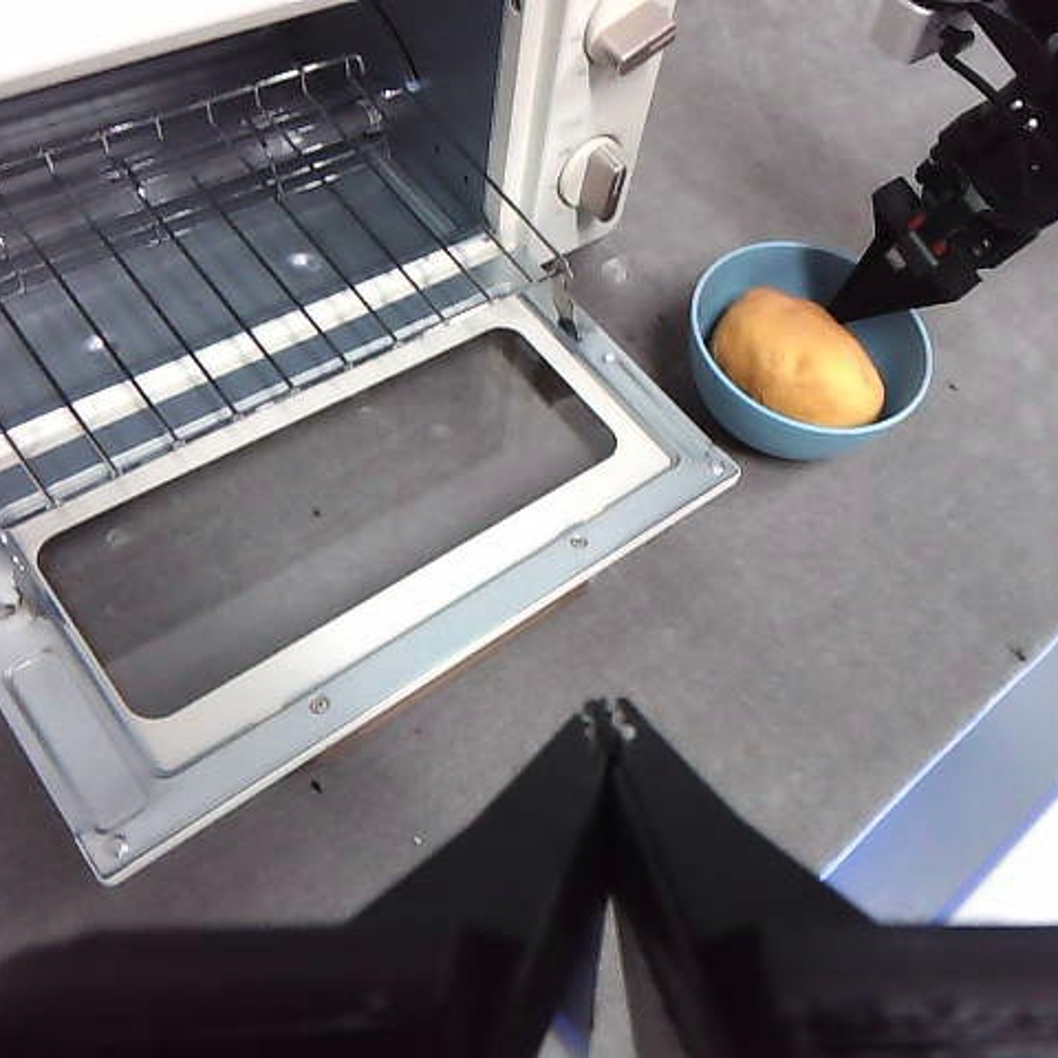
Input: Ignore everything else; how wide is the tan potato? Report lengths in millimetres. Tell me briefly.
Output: About 52 millimetres across.
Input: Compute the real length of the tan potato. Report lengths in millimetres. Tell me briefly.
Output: Maybe 88 millimetres.
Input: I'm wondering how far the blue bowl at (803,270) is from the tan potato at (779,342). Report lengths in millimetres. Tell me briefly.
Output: Somewhere around 67 millimetres.
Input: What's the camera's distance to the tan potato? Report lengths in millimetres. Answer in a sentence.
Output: The depth is 474 millimetres.
